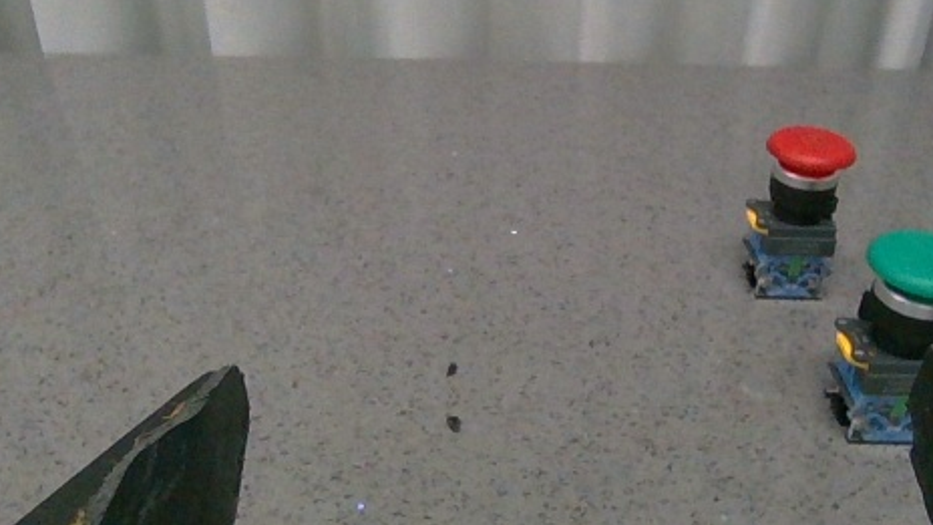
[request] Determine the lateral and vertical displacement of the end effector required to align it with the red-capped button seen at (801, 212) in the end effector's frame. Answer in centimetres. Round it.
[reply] Right: 13cm, down: 11cm
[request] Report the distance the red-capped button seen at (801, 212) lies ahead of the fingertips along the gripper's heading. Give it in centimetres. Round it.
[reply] ~24cm
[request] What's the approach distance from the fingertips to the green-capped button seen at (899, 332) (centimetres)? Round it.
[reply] ~14cm
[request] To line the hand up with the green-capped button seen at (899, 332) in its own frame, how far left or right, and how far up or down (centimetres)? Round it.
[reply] Right: 13cm, down: 10cm
